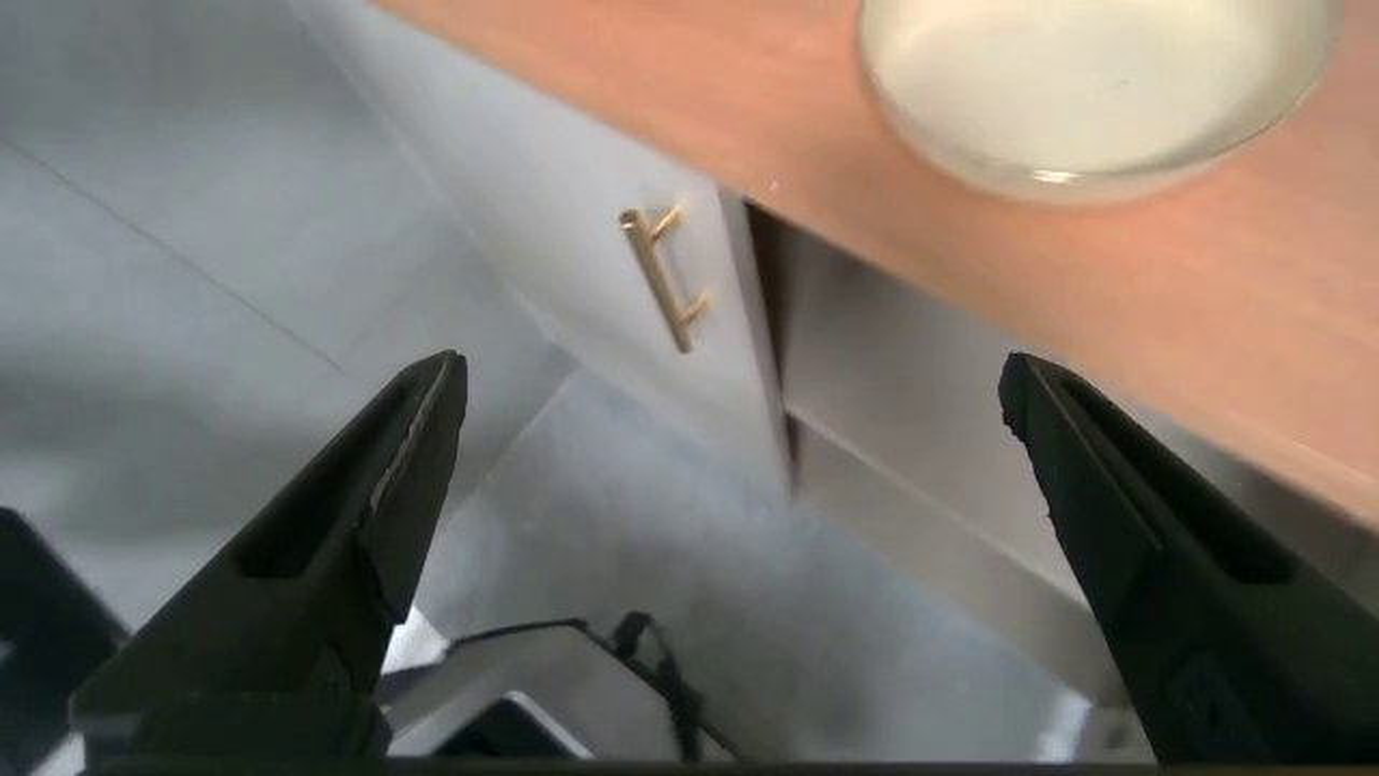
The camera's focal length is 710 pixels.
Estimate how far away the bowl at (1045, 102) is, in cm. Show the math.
Real span ≈ 12.0 cm
Opposite edges: (880, 102), (1300, 102)
Apparent span = 1300 − 880 = 420 px
Depth = focal length × real span / apparent span = 710 × 12.0 / 420 = 20.3 cm
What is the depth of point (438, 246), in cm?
78.0
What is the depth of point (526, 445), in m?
1.086
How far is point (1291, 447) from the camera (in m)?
0.169
